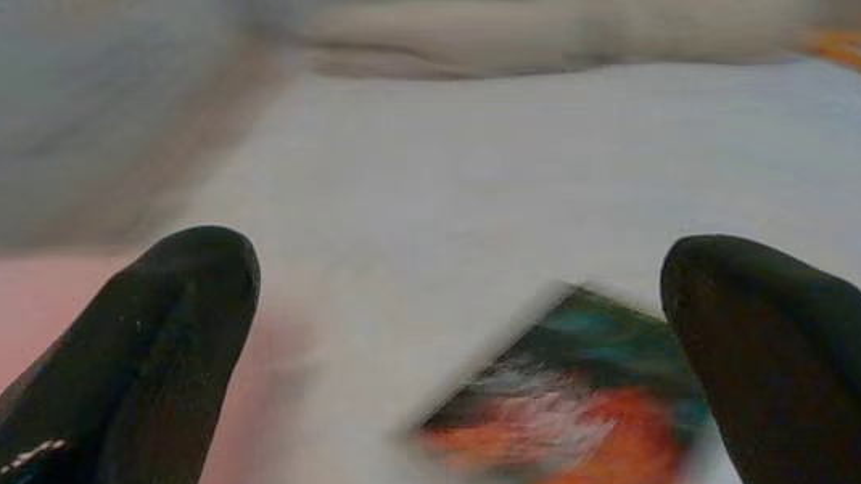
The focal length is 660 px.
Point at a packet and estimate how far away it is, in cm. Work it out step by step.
Position in the image: (576, 420)
Endpoints: (493, 357), (689, 465)
Size in the image = sqrt((689 - 493)^2 + (465 - 357)^2) = 224 px
Actual size ≈ 13.5 cm
Depth = focal length * actual size / size in the image = 660 * 13.5 / 224 = 39.8 cm
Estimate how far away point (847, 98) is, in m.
0.906
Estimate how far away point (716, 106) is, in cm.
89.8
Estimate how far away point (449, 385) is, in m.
0.436
